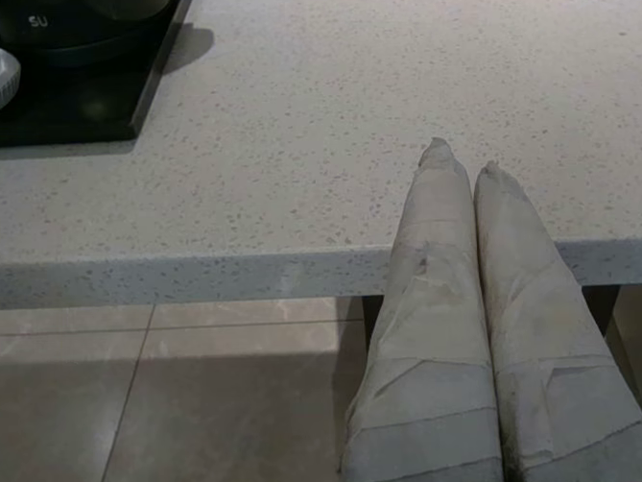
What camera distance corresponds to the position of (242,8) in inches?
20.63

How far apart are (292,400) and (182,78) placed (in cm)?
90.6

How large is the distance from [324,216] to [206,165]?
0.089 m

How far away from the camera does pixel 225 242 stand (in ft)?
1.079

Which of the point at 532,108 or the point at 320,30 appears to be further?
the point at 320,30

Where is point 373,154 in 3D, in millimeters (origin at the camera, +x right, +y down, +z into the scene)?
(32, -52, 368)

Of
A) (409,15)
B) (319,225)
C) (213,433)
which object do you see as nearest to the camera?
(319,225)

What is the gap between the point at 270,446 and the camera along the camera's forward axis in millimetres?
1191

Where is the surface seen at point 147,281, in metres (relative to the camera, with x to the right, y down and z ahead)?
(-0.088, 0.021, 0.335)

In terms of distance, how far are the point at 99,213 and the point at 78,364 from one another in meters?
1.109

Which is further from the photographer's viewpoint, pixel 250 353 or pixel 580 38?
pixel 250 353

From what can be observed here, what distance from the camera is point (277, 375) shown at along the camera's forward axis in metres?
1.292

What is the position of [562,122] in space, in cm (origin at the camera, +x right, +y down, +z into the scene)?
(15.0, -7.4, 36.5)

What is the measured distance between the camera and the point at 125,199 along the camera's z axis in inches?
14.46

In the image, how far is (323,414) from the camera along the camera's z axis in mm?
1220

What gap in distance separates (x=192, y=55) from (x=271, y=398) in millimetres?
903

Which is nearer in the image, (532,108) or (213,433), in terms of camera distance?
(532,108)

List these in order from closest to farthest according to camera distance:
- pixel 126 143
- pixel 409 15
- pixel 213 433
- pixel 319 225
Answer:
pixel 319 225 < pixel 126 143 < pixel 409 15 < pixel 213 433

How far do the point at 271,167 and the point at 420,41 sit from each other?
0.170 meters

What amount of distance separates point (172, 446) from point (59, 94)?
915 millimetres

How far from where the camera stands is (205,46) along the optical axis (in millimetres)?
483

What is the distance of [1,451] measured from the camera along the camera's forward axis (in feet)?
4.121

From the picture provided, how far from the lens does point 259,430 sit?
121.5cm
